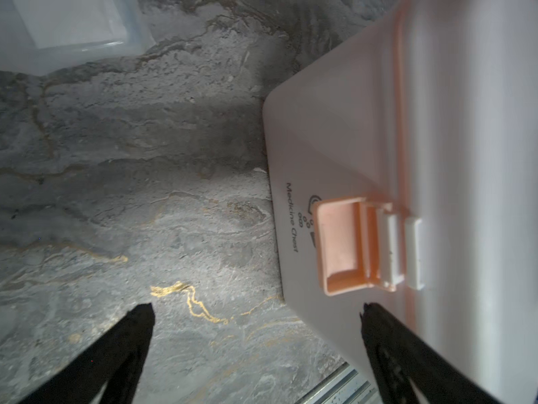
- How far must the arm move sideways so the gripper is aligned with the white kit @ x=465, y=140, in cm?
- The sideways correction needed to align the end effector with the white kit @ x=465, y=140 is 7.8 cm right.
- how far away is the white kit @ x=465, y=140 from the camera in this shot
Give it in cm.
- The white kit @ x=465, y=140 appears at a camera distance of 8.5 cm.
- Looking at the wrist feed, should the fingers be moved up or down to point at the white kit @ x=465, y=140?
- As shown by the wrist cam, the gripper reaches the white kit @ x=465, y=140 in aim by moving up.
